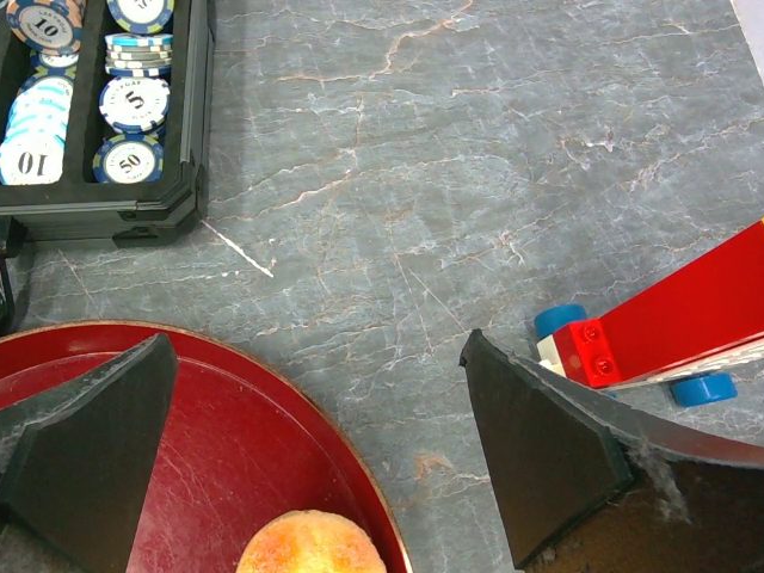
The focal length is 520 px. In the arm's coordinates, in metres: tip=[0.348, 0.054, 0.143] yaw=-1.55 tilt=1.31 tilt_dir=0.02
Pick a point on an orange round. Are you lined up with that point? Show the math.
Orange round: pixel (310, 542)
Where the gripper would land, going straight down: (314, 413)
Error right in the picture ~ -0.001 m
Error up in the picture ~ -0.055 m
Picture right, in the arm's axes = (cos(yaw), sin(yaw)) = (cos(-1.55), sin(-1.55)) = (0.021, -1.000)
Picture up, in the arm's axes = (-sin(yaw), cos(yaw)) = (1.000, 0.021)
Move = error right * picture right + error up * picture up = -0.001 * (0.021, -1.000) + (-0.055) * (1.000, 0.021) = (-0.055, 0.000) m
Target = tip + move = (0.348, 0.054) + (-0.055, 0.000) = (0.293, 0.054) m
Length of the move = sqrt((-0.055)**2 + 0.000**2) = 0.055 m
Lined up (within 0.02 m)? 0.055 >= 0.02, so no
